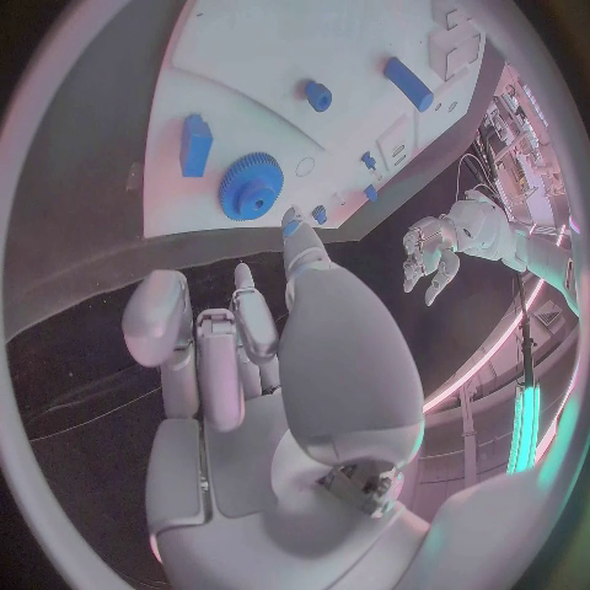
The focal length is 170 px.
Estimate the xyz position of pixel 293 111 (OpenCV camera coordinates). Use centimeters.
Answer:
(0.2, -9.7, 8.4)

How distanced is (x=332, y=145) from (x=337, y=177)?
76 mm

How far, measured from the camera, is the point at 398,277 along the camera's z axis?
94.5 cm

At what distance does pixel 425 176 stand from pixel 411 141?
1.136ft

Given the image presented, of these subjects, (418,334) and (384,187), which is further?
(418,334)

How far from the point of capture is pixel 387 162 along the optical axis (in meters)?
0.206

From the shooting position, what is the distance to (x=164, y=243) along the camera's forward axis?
0.136 meters

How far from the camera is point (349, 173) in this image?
0.207 m

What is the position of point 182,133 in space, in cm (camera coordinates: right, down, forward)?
(-6.2, -7.5, 6.6)

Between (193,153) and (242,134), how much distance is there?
0.153 feet

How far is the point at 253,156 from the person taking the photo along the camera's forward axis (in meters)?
0.109

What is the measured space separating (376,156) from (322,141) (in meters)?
0.136

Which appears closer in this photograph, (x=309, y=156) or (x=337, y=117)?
(x=337, y=117)

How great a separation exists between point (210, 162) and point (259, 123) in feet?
0.137

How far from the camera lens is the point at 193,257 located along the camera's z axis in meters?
0.188

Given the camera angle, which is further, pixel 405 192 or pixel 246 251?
pixel 405 192

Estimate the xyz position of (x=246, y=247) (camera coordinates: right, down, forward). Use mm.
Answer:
(-67, -59, 248)

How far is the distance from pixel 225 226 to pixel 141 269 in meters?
0.107

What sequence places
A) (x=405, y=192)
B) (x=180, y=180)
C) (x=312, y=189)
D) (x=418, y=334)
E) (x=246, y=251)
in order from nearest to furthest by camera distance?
(x=180, y=180) → (x=312, y=189) → (x=246, y=251) → (x=405, y=192) → (x=418, y=334)

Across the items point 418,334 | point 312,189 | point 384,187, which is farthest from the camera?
point 418,334

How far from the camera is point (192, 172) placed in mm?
72

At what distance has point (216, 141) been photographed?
8.7cm

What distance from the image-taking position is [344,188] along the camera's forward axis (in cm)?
24.0
